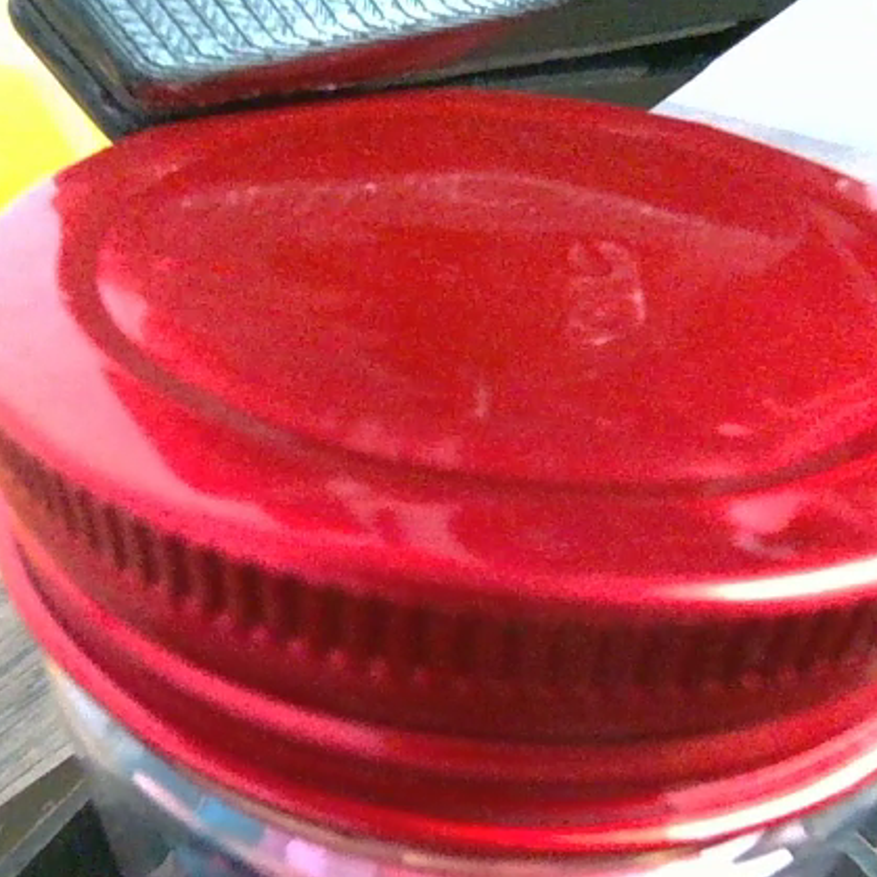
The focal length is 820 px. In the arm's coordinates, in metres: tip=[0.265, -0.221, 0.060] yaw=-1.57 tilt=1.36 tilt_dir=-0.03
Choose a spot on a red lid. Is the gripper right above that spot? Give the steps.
Red lid: pixel (499, 471)
Spot straight below the gripper: (440, 772)
Offset right in the picture ≈ -0.004 m
Offset up in the picture ≈ -0.019 m (as if seen from straight overhead; perspective puts the point's pixel above the landing spot)
Picture right, in the arm's axes = (cos(yaw), sin(yaw)) = (cos(-1.57), sin(-1.57)) = (0.001, -1.000)
Picture up, in the arm's axes = (-sin(yaw), cos(yaw)) = (1.000, 0.001)
Move = offset right × picture right + offset up × picture up = -0.004 × (0.001, -1.000) + (-0.019) × (1.000, 0.001) = (-0.019, 0.004) m
New position = tip + move = (0.265, -0.221) + (-0.019, 0.004) = (0.246, -0.217) m
Length of the move = √((-0.019)² + 0.004²) = 0.019 m
Lined up (within 0.02 m)? 0.019 < 0.02, so yes
